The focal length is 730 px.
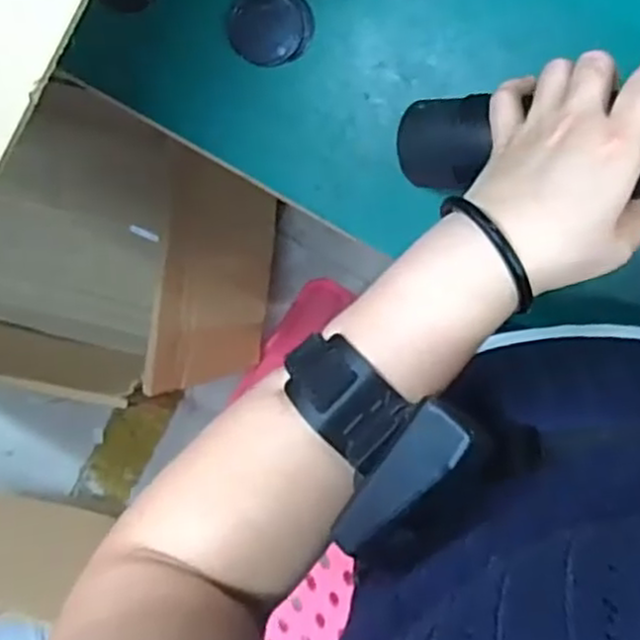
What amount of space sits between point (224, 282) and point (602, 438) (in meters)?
0.72

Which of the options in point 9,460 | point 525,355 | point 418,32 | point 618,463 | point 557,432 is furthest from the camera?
point 9,460

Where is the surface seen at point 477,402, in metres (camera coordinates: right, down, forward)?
(0.080, 0.041, 0.376)

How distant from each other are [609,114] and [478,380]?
0.15 m

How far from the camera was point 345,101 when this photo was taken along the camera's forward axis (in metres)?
0.49

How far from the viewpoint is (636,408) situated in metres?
0.34

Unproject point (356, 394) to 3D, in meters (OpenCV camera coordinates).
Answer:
(0.016, 0.030, 0.310)

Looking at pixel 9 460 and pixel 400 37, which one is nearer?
pixel 400 37

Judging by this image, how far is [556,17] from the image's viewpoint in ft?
1.50

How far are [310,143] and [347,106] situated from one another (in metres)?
0.04

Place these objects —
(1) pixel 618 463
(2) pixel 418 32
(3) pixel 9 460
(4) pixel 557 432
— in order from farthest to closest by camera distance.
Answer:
(3) pixel 9 460 > (2) pixel 418 32 > (4) pixel 557 432 > (1) pixel 618 463

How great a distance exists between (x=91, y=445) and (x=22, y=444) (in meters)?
0.14

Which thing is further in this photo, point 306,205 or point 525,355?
point 306,205

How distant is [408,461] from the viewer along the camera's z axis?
293 millimetres

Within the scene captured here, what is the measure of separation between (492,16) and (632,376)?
252 millimetres

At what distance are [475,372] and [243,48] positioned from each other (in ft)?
0.89

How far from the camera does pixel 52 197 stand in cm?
120.2

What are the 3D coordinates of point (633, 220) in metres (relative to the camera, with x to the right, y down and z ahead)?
(0.148, -0.047, 0.333)

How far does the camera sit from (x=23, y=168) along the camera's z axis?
1.18m

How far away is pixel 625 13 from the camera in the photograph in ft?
1.47

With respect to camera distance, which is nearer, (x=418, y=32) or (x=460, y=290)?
(x=460, y=290)

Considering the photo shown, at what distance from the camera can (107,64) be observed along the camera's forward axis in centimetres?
50.5

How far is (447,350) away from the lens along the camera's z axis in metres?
0.31
